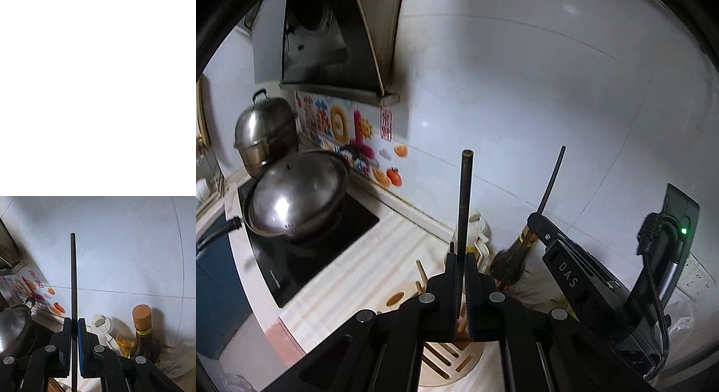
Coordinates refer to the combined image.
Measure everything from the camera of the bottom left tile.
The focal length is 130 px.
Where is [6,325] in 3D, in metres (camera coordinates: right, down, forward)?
(-0.375, 0.138, 0.457)

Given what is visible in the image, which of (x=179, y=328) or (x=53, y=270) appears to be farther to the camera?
(x=53, y=270)

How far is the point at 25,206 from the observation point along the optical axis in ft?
0.750

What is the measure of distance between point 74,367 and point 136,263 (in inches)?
6.82

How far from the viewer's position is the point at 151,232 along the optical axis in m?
0.160

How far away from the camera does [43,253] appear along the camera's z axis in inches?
12.66

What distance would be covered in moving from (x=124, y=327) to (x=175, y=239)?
0.262 m

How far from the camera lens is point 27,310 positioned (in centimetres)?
53.7

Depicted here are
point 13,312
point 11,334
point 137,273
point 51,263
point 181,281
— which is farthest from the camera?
point 13,312

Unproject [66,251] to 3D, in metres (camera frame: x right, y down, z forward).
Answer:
(-0.067, -0.091, 0.274)

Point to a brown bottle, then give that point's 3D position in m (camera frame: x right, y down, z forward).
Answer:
(142, 335), at (0.084, 0.076, 0.230)

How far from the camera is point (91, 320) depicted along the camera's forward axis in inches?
17.14

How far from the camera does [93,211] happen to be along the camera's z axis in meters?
0.179

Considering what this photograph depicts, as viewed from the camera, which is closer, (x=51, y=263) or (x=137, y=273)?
(x=137, y=273)

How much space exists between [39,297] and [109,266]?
16.98 inches

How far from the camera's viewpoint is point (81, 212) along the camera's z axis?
0.189 metres

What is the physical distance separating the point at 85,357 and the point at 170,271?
17.6 centimetres

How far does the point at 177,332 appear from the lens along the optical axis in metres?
0.260
